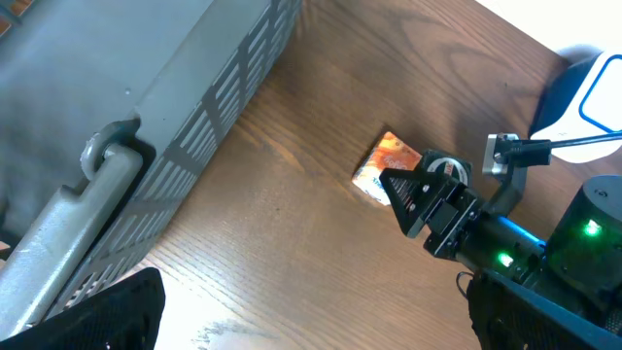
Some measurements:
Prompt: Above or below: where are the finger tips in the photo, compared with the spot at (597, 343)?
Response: above

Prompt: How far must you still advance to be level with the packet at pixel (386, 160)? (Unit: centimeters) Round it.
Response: ~27 centimeters

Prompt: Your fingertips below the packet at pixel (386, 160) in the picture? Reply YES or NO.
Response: YES

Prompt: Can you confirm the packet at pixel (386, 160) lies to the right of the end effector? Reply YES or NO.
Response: YES

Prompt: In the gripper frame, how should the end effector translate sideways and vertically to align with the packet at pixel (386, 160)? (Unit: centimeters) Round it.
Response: 9 centimeters to the right; 8 centimeters down

